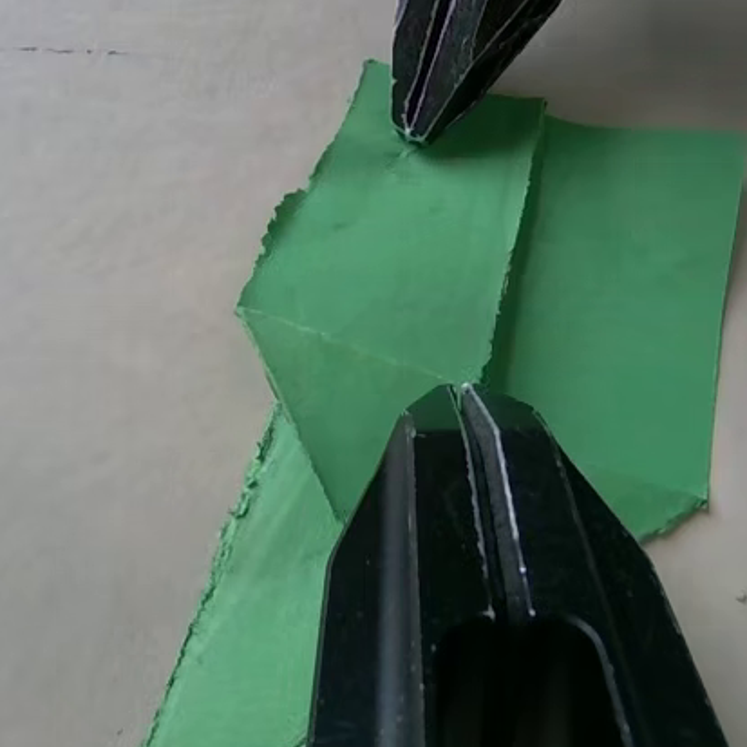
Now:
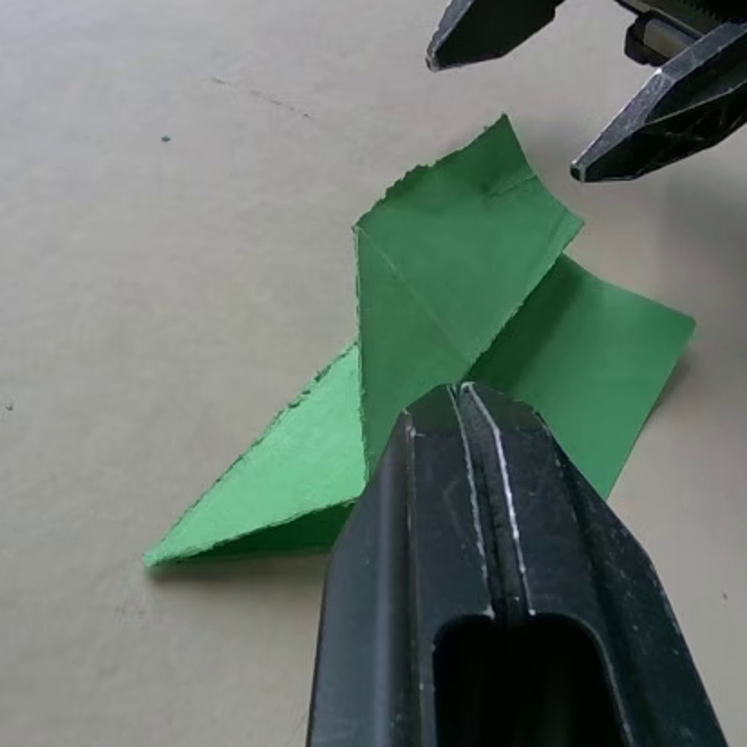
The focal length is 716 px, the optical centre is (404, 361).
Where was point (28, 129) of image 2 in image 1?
out of view
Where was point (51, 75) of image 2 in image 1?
out of view
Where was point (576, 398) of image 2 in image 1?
[624, 319]
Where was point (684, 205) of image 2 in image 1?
out of view
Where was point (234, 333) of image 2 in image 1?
[121, 436]
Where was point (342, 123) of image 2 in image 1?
[168, 43]
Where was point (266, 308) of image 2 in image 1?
[154, 375]
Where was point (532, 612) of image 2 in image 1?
on the gripper
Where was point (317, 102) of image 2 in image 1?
[122, 25]
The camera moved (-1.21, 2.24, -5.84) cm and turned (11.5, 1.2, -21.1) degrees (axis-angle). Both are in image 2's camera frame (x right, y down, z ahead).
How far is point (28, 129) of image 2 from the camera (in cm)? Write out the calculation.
Same point in image 1: out of view, so can't triangulate
Depth ≈ 18.0 cm
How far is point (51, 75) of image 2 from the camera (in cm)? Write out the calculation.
Same point in image 1: out of view, so can't triangulate
Depth ≈ 19.3 cm
